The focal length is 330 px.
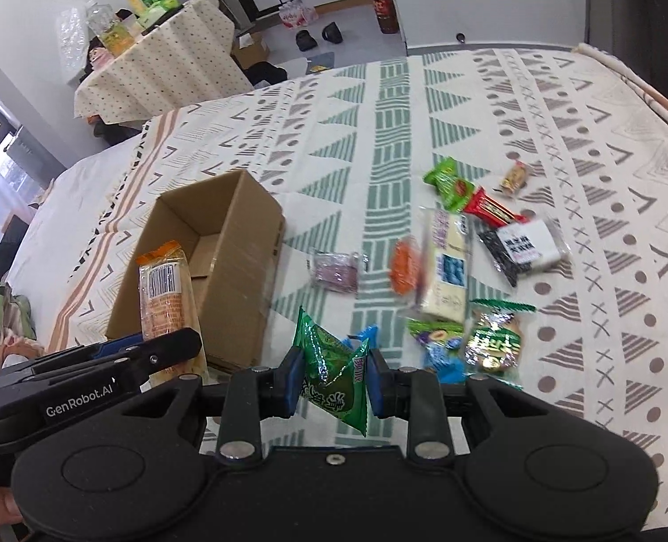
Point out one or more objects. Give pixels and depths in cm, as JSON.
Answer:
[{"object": "patterned bedspread", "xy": [549, 137], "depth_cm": 35.1}, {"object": "green snack packet", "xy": [333, 373], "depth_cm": 12.9}, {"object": "green round-cookie pack", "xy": [496, 337], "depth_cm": 24.8}, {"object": "blue wrapper", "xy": [441, 360], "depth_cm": 24.9}, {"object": "red bar", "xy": [491, 206], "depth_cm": 31.0}, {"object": "white-and-blue pack", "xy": [446, 271], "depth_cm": 28.4}]

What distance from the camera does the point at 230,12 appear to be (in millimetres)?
2438

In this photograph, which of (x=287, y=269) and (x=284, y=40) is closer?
(x=287, y=269)

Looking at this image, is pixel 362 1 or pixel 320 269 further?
pixel 362 1

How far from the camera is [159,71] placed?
0.738m

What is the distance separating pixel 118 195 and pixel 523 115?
84.3 cm

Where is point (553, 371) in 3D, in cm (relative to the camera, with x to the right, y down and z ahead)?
(18.9, 8.6, 23.1)

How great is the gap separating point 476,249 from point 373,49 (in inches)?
66.12

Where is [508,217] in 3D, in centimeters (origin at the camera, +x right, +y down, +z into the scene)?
(18.0, -5.5, 30.6)

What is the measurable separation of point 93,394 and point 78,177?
1192 millimetres

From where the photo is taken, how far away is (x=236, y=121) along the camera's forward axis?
0.628m

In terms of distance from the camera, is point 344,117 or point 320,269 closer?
point 320,269

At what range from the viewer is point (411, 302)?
0.998ft

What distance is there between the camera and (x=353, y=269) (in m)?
0.336

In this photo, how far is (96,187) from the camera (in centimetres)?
75.8

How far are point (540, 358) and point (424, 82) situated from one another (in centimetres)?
47.0

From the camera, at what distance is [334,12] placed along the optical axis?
202.5 cm

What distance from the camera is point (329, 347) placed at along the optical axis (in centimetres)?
13.5
